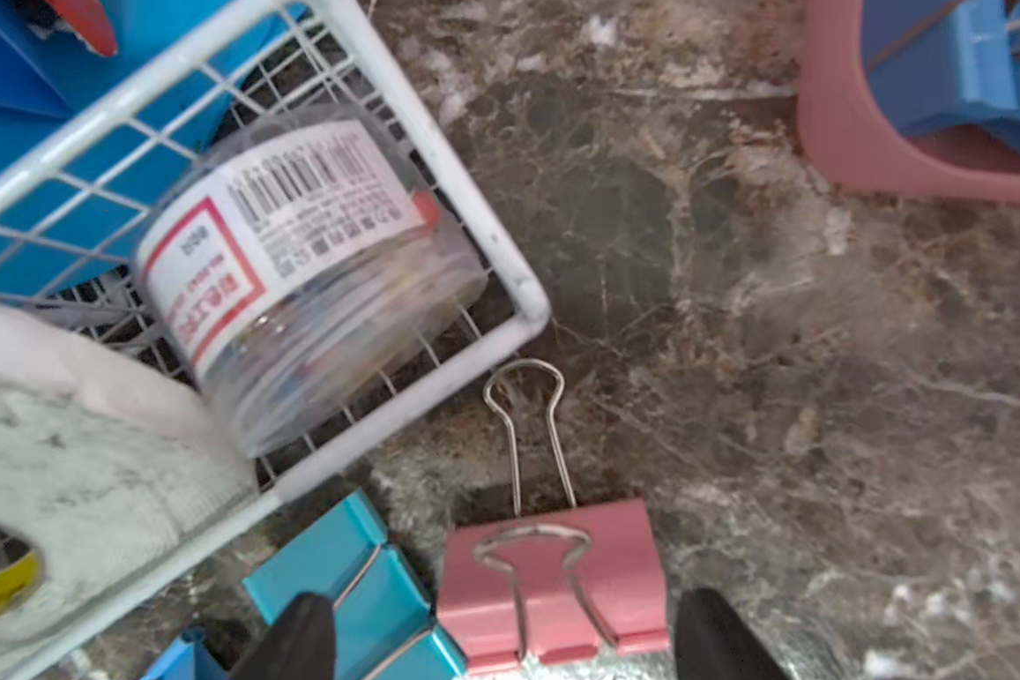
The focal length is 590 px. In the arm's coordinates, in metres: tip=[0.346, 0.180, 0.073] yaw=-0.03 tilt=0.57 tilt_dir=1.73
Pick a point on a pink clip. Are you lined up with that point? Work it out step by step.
Pink clip: pixel (553, 586)
Going straight down, the gripper lands at: (525, 532)
Offset right in the image: about 0.007 m
Offset up in the image: about -0.008 m
Image right, in the arm's axes = (cos(yaw), sin(yaw)) = (cos(-0.03), sin(-0.03)) = (1.000, -0.030)
Image up, in the arm's axes = (-sin(yaw), cos(yaw)) = (0.030, 1.000)
Move = offset right * image right + offset up * image up = 0.007 * (1.000, -0.030) + (-0.008) * (0.030, 1.000) = (0.007, -0.008) m
New position = tip + move = (0.346, 0.180) + (0.007, -0.008) = (0.353, 0.172) m
Distance to move = sqrt(0.007^2 + (-0.008)^2) = 0.011 m
Lined up (within 0.02 m)? 0.011 < 0.02, so yes
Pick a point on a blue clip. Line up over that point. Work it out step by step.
Blue clip: pixel (400, 656)
Going straight down, the gripper lands at: (525, 532)
Offset right in the image: about -0.030 m
Offset up in the image: about -0.028 m
Image right, in the arm's axes = (cos(yaw), sin(yaw)) = (cos(-0.03), sin(-0.03)) = (1.000, -0.030)
Image up, in the arm's axes = (-sin(yaw), cos(yaw)) = (0.030, 1.000)
Move = offset right * image right + offset up * image up = -0.030 * (1.000, -0.030) + (-0.028) * (0.030, 1.000) = (-0.031, -0.027) m
New position = tip + move = (0.346, 0.180) + (-0.031, -0.027) = (0.315, 0.153) m
Distance to move = sqrt((-0.031)^2 + (-0.027)^2) = 0.041 m
Lined up to begin with (within 0.02 m)? 0.041 >= 0.02, so no
